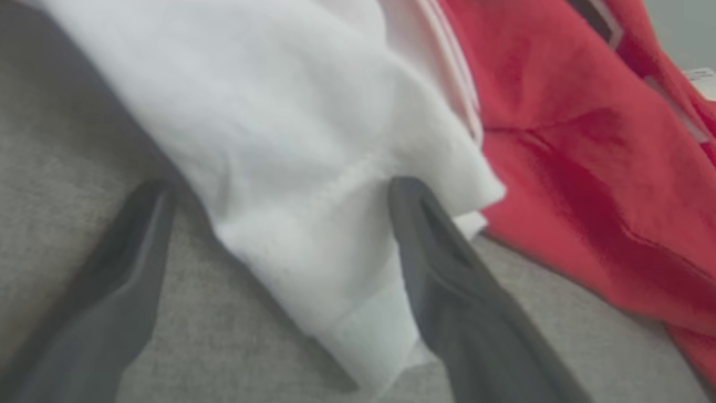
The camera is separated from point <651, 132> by 6.1 inches.
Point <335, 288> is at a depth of 4.1 inches.
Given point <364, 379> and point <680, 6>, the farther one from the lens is point <680, 6>.
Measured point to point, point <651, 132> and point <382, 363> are 4.0 inches apart.
